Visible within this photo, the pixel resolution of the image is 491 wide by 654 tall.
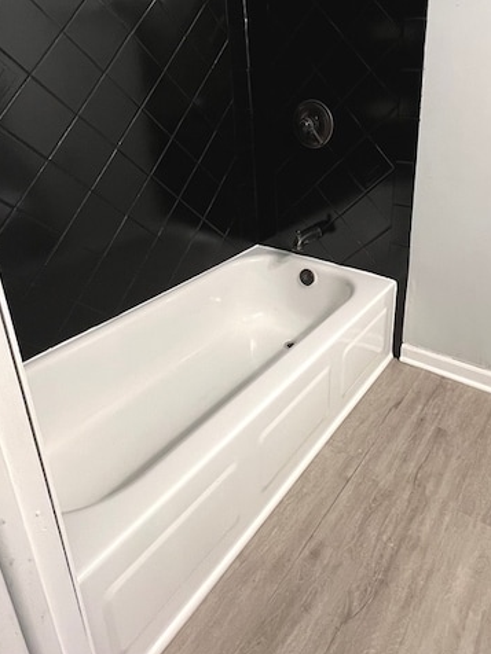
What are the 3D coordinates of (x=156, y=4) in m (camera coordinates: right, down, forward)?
(-0.33, -1.19, 1.50)

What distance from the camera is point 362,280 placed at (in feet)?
6.33

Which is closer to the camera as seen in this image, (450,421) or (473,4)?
(473,4)

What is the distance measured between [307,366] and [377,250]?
28.3 inches

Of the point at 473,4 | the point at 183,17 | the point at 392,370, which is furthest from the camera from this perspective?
the point at 392,370

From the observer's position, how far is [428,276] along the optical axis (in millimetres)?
1817

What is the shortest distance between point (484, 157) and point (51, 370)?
169 cm

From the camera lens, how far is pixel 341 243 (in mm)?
2017

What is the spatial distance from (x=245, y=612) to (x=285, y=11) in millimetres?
2048

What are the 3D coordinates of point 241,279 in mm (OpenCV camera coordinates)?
(-8, -260, 2278)

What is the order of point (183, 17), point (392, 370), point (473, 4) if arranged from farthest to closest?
point (392, 370) → point (183, 17) → point (473, 4)

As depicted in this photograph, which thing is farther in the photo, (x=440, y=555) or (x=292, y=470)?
(x=292, y=470)

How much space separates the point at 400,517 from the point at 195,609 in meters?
0.63

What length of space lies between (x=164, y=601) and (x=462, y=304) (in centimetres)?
139

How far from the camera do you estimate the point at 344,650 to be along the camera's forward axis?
1246mm

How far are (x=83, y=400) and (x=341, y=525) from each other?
988 mm

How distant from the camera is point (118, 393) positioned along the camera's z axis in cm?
190

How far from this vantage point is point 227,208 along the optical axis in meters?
2.13

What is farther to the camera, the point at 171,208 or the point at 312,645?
the point at 171,208

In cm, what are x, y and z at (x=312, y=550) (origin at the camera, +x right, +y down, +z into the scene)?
(21, 61, 145)

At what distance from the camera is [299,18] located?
1.62m

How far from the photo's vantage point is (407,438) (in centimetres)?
173

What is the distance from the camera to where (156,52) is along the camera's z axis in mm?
1579
